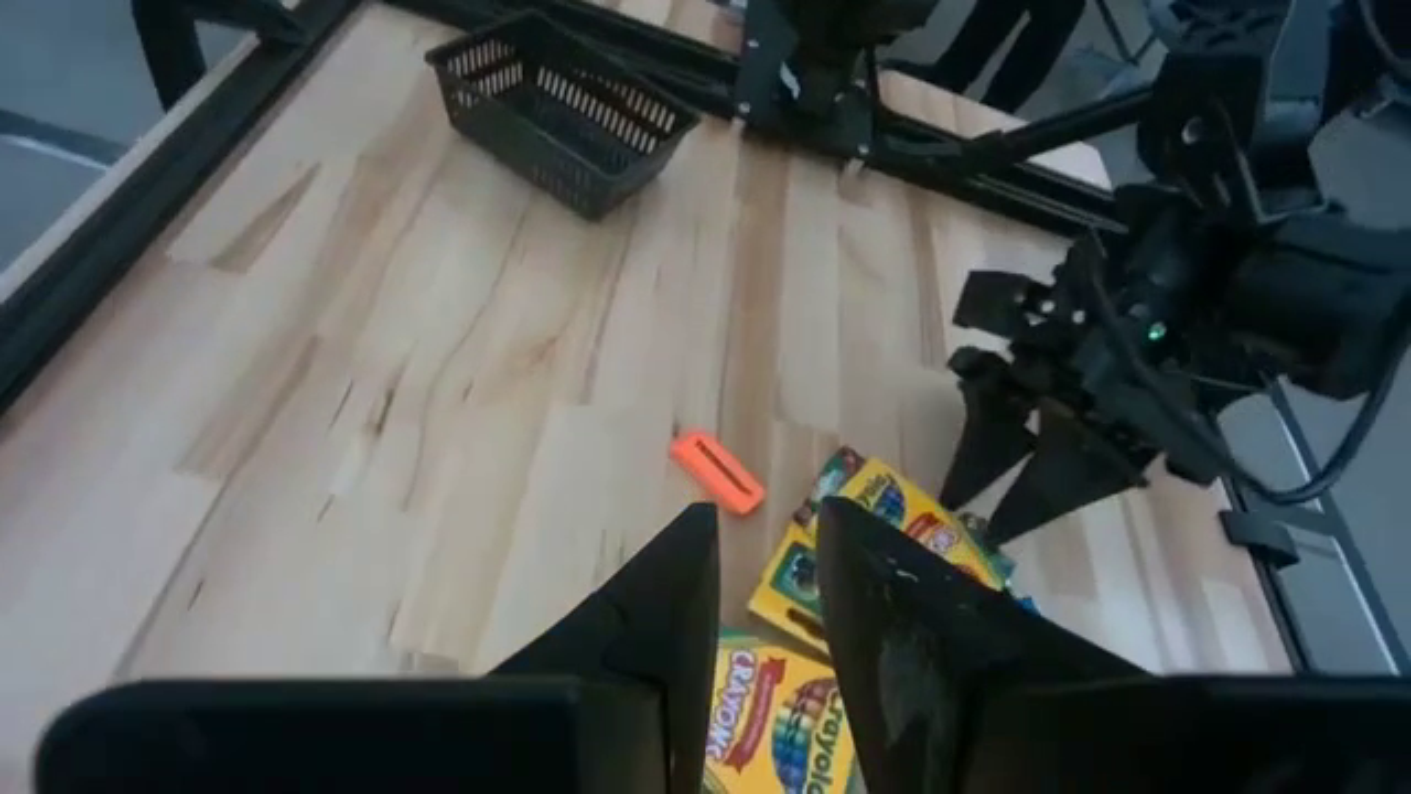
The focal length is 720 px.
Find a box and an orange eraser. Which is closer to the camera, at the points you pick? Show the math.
Box: at (781, 748), depth ≈ 31.0 cm
Orange eraser: at (708, 462), depth ≈ 40.1 cm
Compare the depths: 31.0 < 40.1
Closer to the camera: box
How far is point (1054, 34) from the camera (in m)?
2.053
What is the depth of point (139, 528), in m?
0.305
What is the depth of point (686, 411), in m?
0.428
